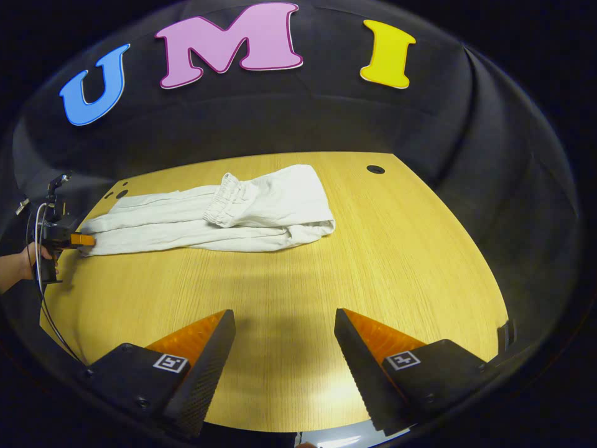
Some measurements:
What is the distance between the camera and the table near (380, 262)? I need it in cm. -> 31.0 cm.
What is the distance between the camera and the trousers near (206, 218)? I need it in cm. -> 35.1 cm.
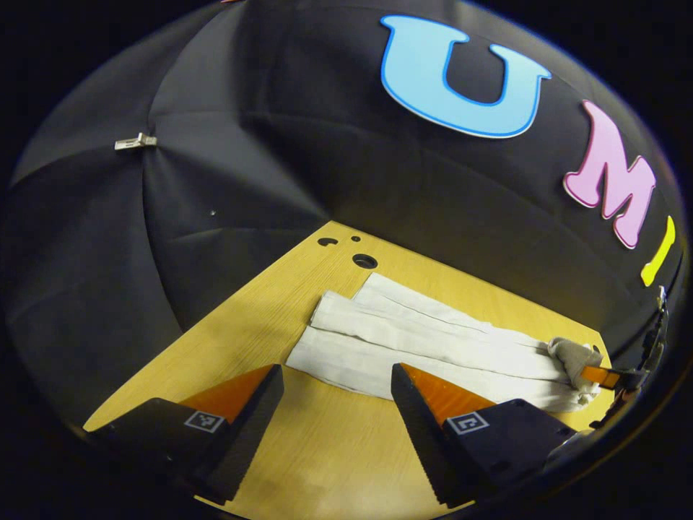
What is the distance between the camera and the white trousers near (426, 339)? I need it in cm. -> 30.3 cm.
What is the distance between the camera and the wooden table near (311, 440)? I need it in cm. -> 15.7 cm.
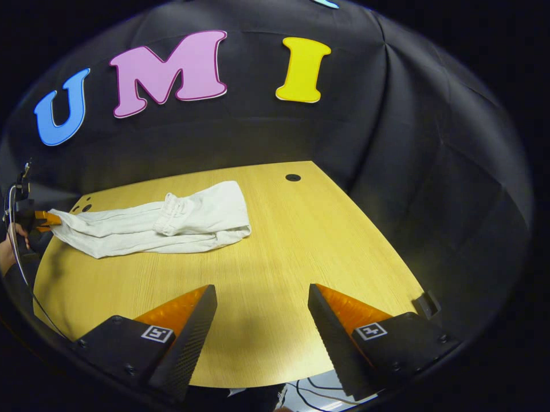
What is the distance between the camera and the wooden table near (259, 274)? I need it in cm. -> 33.2 cm.
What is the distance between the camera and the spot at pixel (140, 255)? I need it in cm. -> 33.7 cm.
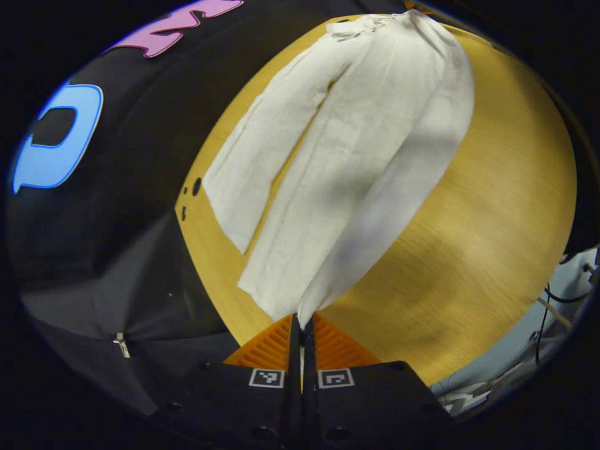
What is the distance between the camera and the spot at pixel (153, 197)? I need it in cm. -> 46.7 cm.
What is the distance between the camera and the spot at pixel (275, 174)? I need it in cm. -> 28.1 cm.
